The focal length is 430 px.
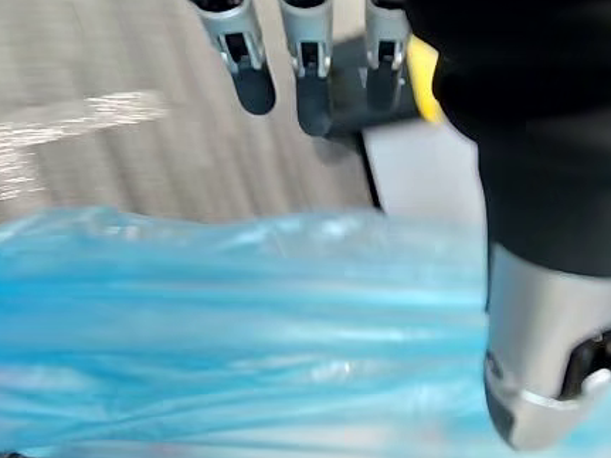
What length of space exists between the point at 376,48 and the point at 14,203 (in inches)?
27.30

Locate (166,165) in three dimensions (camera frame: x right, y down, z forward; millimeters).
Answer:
(-286, -135, 934)

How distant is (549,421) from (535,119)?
0.055 metres

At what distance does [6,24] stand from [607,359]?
87.0cm

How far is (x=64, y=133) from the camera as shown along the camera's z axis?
758 mm

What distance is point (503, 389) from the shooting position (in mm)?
74

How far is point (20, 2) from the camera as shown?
2.344ft

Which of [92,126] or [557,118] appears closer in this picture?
[557,118]

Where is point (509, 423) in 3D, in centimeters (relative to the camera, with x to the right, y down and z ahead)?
(3.7, 3.6, 7.7)

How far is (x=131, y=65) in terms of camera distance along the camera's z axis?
886mm

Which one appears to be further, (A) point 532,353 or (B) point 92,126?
(B) point 92,126

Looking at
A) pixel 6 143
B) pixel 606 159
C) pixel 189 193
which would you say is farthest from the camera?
pixel 189 193

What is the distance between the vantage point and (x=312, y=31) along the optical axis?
0.461 ft

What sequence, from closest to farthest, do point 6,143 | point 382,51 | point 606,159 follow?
point 606,159 < point 382,51 < point 6,143

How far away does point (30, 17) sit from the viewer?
28.68 inches

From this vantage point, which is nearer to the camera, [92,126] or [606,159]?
[606,159]

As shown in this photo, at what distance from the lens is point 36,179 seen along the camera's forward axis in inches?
28.06

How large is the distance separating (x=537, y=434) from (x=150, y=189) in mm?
896

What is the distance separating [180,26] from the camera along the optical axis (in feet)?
3.334

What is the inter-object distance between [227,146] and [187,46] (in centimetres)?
25.0

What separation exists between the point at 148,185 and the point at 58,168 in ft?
0.561

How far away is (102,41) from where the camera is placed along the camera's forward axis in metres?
0.837

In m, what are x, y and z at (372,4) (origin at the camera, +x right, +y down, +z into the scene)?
(0.021, -0.071, 0.131)
